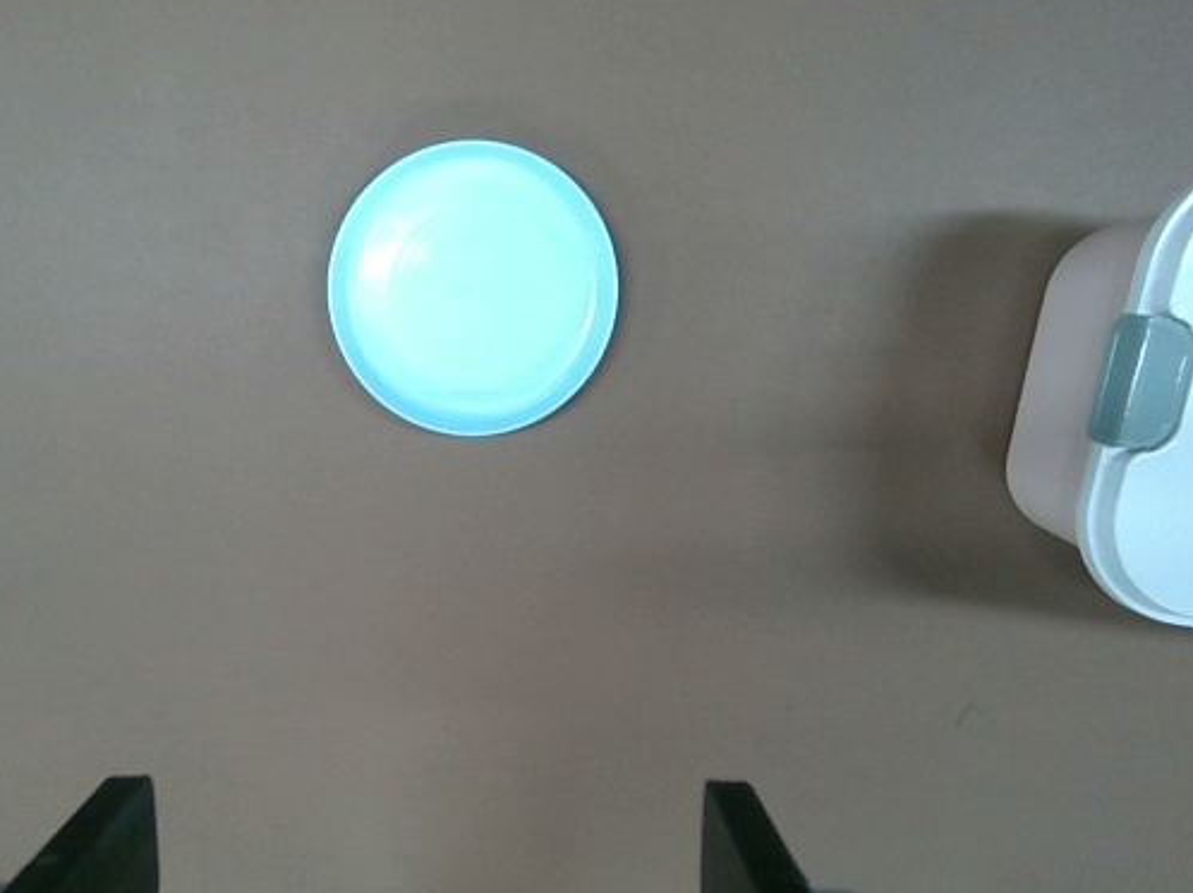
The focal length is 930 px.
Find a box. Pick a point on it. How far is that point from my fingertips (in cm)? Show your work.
Where the fingertips would meet: at (428, 832), depth ≈ 16.4 cm
Box: at (1165, 434), depth ≈ 45.2 cm
Forward = object depth − fingertip depth = 45.2 − 16.4 = 28.8 cm
Right of the fingertips ≈ 34.4 cm
Down from the fingertips ≈ -8.6 cm
Distance = √(forward² + right² + down²) = √(28.8² + 34.4² + (-8.6)²) = 45.7 cm
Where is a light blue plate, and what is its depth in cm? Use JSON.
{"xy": [473, 288], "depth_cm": 60.0}
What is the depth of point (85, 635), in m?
0.665
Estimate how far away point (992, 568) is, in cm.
62.6
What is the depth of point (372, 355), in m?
0.609
